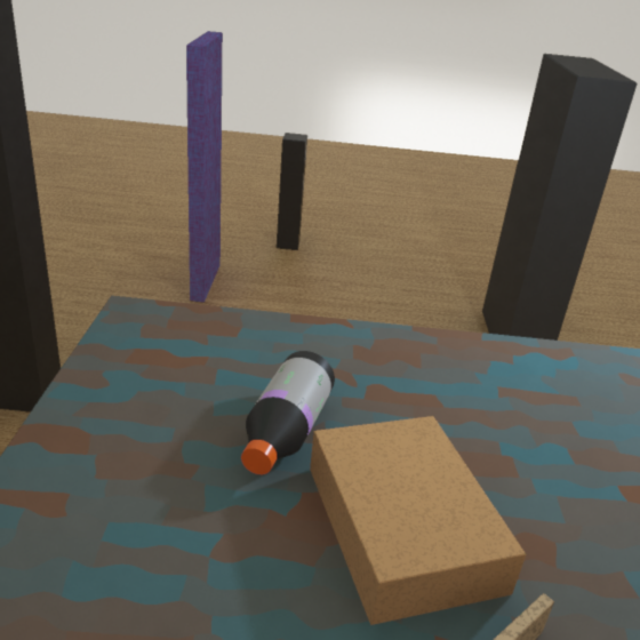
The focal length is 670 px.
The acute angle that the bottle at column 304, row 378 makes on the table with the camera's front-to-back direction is 15°.
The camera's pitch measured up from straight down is 60°.
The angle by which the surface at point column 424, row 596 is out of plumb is 0°.
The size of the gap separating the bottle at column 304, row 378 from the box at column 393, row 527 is 1.2 centimetres.
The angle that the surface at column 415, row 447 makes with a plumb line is 90°.
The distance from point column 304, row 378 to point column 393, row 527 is 19.7 centimetres.
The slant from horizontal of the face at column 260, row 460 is 90°.
